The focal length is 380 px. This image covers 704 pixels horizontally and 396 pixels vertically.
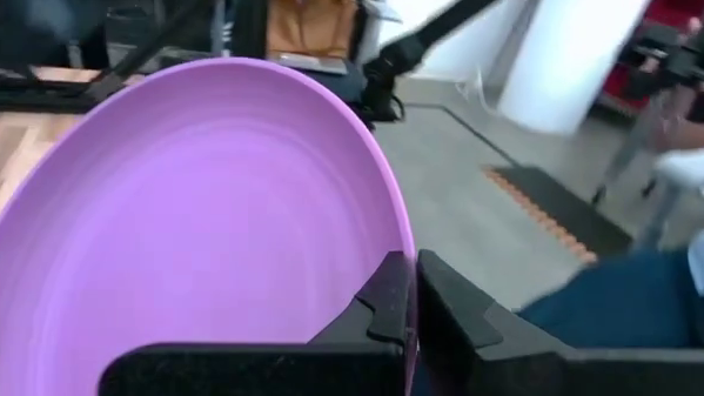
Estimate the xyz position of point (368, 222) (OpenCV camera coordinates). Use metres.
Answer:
(0.005, 0.008, 0.120)

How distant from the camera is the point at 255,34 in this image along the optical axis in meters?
0.565

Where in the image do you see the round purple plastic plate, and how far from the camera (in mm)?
(207,212), 144 mm

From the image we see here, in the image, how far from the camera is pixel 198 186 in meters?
0.147

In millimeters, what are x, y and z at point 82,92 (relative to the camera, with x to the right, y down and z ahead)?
(-393, -154, 565)

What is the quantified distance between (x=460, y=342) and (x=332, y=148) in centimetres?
8.1

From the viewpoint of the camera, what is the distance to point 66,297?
14.2 centimetres

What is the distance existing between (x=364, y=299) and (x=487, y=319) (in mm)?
23

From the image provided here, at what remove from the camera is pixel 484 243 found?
1.608m

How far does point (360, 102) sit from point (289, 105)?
26.76 inches

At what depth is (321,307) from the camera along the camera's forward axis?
126 mm

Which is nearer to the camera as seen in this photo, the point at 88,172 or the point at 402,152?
the point at 88,172

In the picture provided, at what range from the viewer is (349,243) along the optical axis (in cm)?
12.5

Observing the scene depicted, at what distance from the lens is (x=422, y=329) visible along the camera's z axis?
0.284 feet

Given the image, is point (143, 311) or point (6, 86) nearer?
point (143, 311)

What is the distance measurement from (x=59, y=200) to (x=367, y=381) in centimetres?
16.0

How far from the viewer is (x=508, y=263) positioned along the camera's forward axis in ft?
4.992

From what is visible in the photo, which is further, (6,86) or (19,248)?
(6,86)
